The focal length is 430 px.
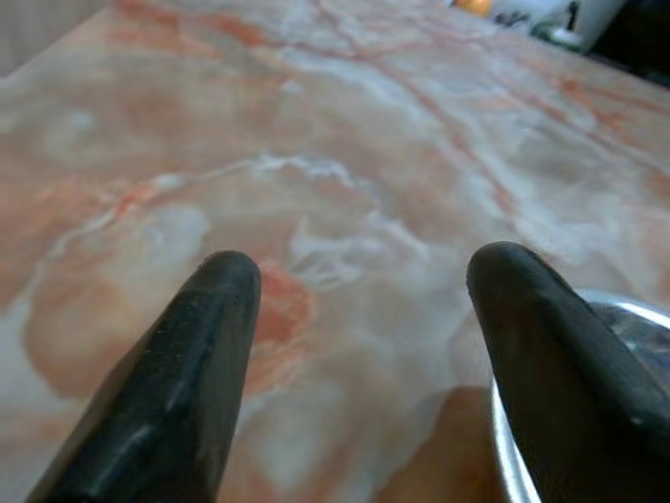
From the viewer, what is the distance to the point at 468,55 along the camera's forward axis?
1.713 feet

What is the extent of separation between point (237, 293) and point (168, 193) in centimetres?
15.1

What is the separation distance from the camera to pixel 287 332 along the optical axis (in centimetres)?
17.8

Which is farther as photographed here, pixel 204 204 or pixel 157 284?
pixel 204 204

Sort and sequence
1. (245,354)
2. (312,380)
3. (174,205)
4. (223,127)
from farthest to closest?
1. (223,127)
2. (174,205)
3. (312,380)
4. (245,354)

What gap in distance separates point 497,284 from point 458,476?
0.10m

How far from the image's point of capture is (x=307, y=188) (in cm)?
24.8

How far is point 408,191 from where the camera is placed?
277 millimetres

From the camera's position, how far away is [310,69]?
363 mm

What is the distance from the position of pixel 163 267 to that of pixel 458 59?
0.45m

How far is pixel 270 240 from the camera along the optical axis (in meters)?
0.21

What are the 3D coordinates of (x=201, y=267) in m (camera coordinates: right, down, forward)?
(-0.030, 0.004, 0.093)

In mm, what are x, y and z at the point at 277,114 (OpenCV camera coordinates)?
(-43, -93, 296)

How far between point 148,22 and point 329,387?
33.0cm

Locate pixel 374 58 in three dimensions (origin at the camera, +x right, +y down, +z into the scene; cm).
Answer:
(3.5, -18.9, 42.1)

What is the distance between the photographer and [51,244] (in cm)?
17.5

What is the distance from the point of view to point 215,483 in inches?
2.75

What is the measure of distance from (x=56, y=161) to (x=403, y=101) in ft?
0.89

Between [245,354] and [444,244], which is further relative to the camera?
[444,244]

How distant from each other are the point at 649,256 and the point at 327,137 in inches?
9.88

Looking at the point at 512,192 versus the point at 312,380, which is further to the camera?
the point at 512,192

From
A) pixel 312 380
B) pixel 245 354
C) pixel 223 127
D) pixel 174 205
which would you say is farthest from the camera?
pixel 223 127

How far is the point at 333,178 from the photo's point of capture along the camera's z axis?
26.2 centimetres
